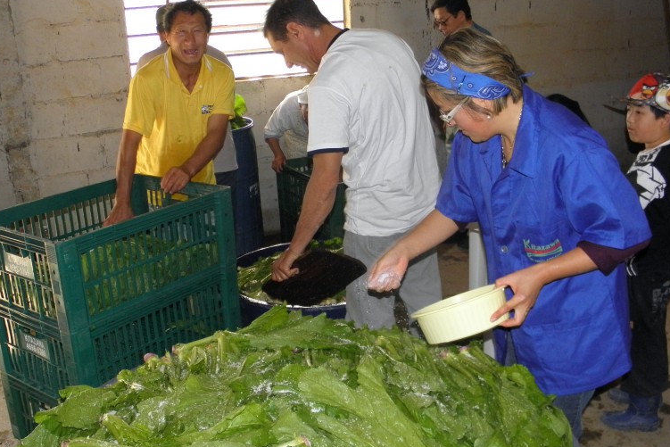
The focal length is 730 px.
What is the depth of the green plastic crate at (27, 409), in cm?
339.5
